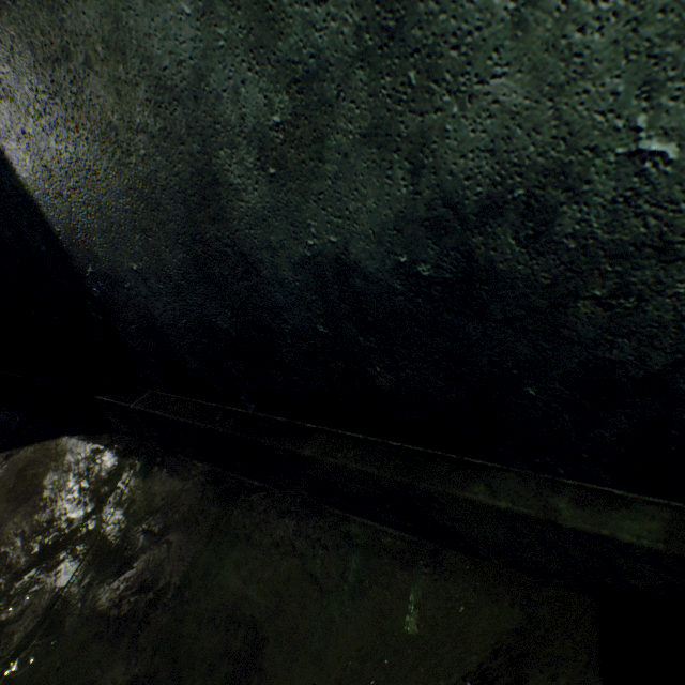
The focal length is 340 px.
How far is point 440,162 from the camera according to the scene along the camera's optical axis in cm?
54

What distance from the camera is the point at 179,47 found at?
0.64 meters

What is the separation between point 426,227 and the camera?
1.99 feet

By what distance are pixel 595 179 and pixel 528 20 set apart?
21cm

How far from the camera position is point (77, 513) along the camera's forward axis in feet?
4.87

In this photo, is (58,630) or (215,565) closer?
(215,565)

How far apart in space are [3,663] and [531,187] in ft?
6.78

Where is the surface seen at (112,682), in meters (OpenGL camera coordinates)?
(-0.69, -1.01, -1.02)

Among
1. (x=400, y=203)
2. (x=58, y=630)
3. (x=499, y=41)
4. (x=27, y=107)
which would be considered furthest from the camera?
(x=58, y=630)

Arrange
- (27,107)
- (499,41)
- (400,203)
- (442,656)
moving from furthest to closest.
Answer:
(27,107) → (442,656) → (400,203) → (499,41)

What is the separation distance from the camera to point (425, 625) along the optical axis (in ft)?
2.62

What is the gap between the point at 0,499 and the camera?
5.76 feet

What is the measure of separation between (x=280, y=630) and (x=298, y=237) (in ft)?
3.39

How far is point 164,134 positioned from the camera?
76cm

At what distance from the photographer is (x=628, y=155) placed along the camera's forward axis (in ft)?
1.45

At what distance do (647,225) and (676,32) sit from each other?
209mm

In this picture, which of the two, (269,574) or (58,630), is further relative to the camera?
(58,630)

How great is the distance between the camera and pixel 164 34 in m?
0.64

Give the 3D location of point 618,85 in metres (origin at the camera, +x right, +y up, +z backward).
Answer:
(0.33, 0.31, -0.41)

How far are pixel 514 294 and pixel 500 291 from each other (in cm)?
2

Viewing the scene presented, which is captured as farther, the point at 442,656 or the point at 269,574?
the point at 269,574

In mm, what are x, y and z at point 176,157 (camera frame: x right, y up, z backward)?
(-379, 420, -779)

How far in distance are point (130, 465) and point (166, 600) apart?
0.60m
